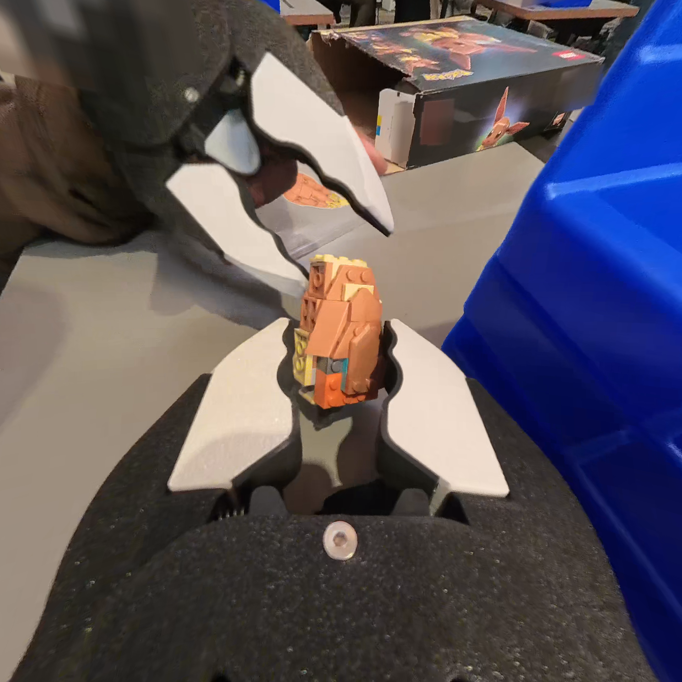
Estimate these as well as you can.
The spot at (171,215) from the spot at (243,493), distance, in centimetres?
It's about 13.5 centimeters.
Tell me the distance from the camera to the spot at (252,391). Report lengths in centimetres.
Roughly 8.6 centimeters.
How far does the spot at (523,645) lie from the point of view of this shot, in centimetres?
That's 4.0 centimeters.
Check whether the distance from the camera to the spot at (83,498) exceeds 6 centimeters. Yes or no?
Yes
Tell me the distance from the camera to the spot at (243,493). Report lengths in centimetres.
I'd estimate 6.4 centimeters.
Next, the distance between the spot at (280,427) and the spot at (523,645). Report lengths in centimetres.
Just about 5.8 centimeters.
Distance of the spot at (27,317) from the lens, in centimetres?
The spot at (27,317) sits about 21.2 centimeters away.
